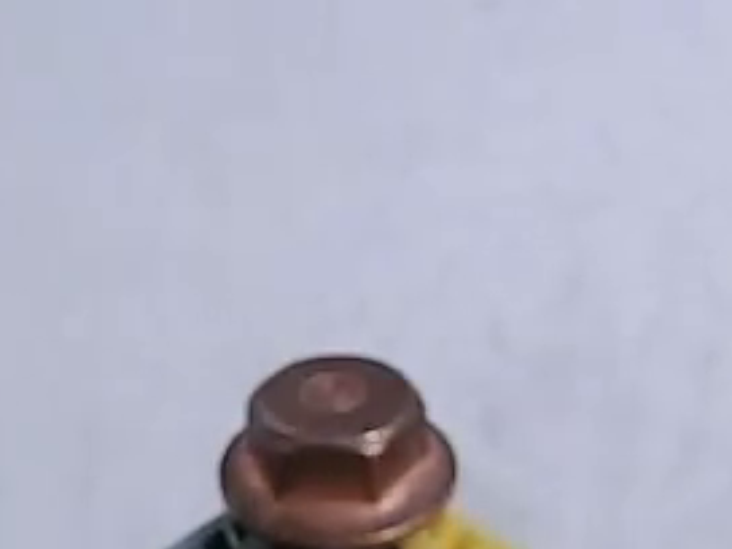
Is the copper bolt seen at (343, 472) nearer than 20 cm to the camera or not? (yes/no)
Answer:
yes
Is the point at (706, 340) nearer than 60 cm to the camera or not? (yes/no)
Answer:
yes
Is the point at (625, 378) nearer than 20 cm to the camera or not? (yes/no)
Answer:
no
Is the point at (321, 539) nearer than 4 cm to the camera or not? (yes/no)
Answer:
no
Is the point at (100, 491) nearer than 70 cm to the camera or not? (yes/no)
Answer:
yes
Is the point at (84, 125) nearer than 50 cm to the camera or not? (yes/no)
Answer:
yes
